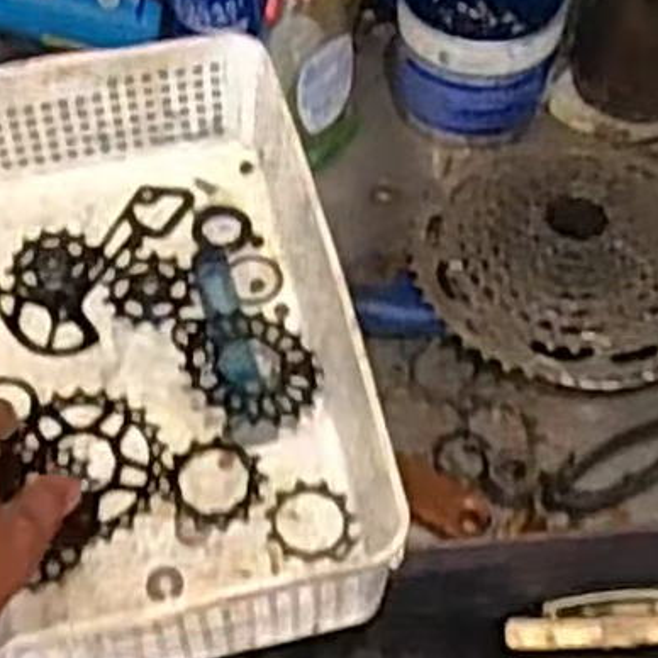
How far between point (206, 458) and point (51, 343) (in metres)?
0.11

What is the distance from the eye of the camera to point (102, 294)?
68.0 cm

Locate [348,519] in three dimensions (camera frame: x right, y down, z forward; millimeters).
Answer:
(9, 92, 607)

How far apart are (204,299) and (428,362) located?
12.9 centimetres

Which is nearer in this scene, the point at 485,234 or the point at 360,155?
the point at 485,234

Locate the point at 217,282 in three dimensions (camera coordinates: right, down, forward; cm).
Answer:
(-6.0, -2.5, 66.8)

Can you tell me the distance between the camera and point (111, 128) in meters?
0.72

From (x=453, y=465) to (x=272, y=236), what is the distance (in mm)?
167

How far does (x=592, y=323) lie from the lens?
0.66m

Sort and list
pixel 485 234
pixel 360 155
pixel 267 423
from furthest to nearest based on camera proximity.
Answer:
pixel 360 155
pixel 485 234
pixel 267 423

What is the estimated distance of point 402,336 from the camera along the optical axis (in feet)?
2.24

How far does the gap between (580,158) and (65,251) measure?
1.001ft

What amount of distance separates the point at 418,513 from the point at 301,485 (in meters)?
0.06

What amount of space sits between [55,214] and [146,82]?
0.09 metres

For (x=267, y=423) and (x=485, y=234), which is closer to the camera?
(x=267, y=423)

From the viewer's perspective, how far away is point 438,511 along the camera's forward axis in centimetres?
62.5

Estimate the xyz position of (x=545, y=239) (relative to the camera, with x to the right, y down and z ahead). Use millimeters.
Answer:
(117, -48, 672)

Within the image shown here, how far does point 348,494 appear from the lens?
61.2cm

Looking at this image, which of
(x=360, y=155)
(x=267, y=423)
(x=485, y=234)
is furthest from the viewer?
(x=360, y=155)

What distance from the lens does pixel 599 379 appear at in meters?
0.65

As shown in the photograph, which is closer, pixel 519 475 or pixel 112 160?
pixel 519 475

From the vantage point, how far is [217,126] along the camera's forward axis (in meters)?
0.73

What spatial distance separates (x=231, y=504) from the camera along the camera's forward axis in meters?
0.61
